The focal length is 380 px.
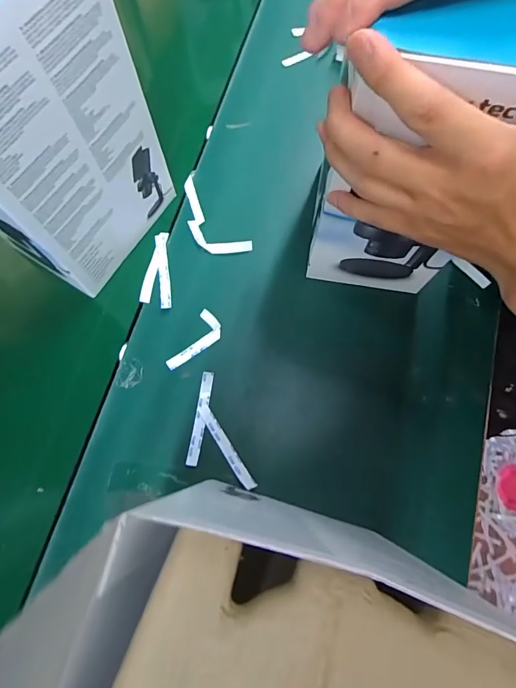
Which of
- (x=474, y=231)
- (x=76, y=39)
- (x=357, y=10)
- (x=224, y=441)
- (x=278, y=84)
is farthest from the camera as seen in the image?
(x=278, y=84)

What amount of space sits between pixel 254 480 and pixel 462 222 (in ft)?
0.806

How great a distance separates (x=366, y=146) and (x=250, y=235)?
22.5 cm

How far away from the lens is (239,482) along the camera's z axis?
334mm

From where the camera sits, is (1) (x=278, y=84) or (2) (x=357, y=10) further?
(1) (x=278, y=84)

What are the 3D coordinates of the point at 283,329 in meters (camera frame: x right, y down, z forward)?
(0.026, -0.015, 0.385)

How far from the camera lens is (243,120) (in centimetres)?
45.1

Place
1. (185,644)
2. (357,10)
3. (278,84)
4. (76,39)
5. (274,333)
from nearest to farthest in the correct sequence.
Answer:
(185,644)
(357,10)
(76,39)
(274,333)
(278,84)

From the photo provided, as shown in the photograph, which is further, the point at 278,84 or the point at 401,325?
the point at 278,84

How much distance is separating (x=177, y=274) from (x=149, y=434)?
0.159 metres

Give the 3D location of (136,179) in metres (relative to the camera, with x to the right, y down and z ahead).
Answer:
(-0.113, -0.154, 0.359)

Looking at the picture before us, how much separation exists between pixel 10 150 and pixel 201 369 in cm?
21.6

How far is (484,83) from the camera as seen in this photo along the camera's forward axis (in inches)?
7.06

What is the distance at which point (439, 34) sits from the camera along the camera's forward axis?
0.575 ft

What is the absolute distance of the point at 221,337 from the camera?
1.221ft

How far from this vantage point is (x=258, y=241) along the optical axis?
1.351ft

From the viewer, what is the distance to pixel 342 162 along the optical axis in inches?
8.59

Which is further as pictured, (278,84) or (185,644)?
(278,84)

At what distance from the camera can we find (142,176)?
0.364 meters

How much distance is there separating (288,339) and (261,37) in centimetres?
39.3

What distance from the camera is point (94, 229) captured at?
0.341m

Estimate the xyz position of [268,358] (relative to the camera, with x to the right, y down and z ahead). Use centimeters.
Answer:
(1.0, 1.4, 37.5)

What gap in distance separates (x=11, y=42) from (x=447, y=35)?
0.226 metres
